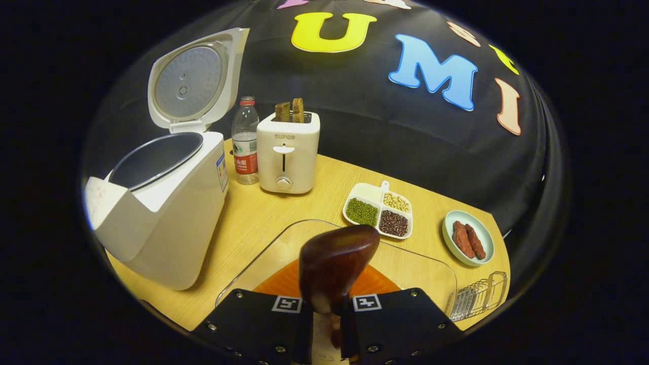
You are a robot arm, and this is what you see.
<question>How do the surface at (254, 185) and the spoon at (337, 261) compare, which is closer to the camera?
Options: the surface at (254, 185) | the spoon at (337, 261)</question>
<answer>the spoon at (337, 261)</answer>
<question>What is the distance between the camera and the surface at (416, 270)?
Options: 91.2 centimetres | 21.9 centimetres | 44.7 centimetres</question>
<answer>21.9 centimetres</answer>
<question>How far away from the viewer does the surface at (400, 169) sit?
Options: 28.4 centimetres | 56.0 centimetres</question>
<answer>56.0 centimetres</answer>
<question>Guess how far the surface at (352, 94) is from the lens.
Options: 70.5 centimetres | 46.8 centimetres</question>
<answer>46.8 centimetres</answer>
